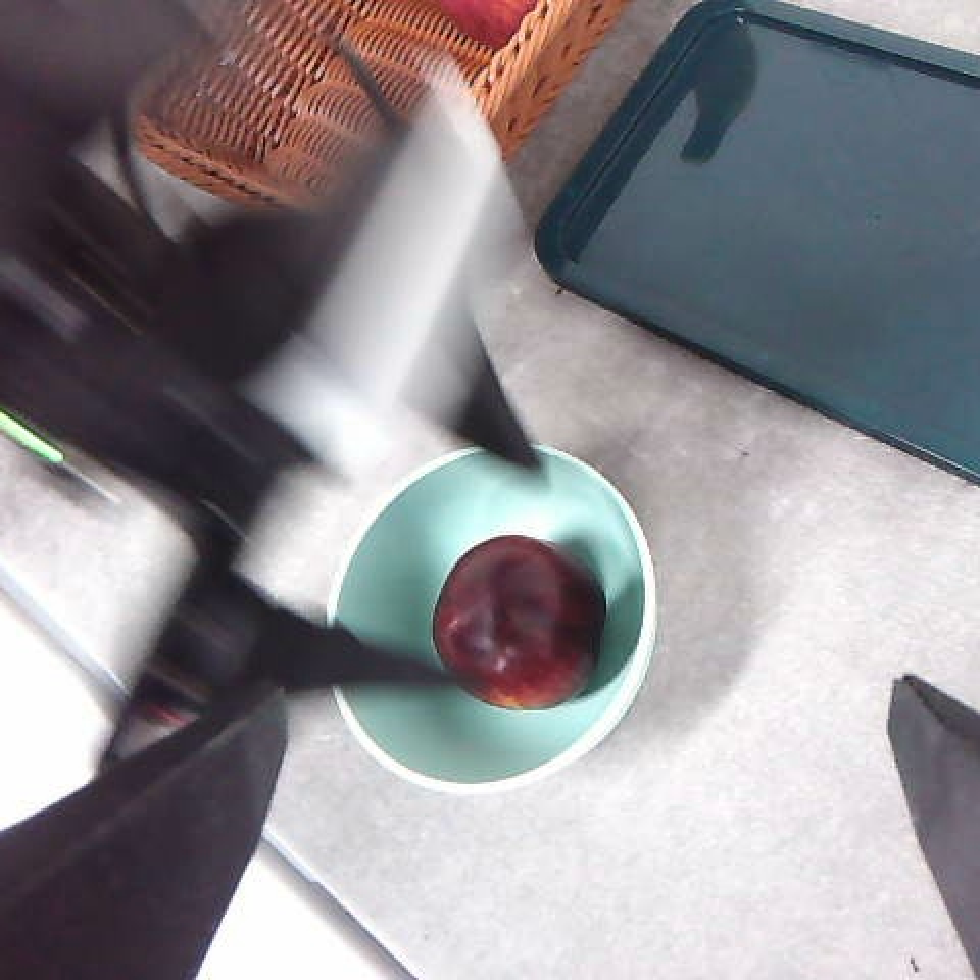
The dark teal tray at x=899, y=246 lies to the gripper's right.
Depth-wise, along the approach, the dark teal tray at x=899, y=246 lies in front of the fingers by 0.271 m.
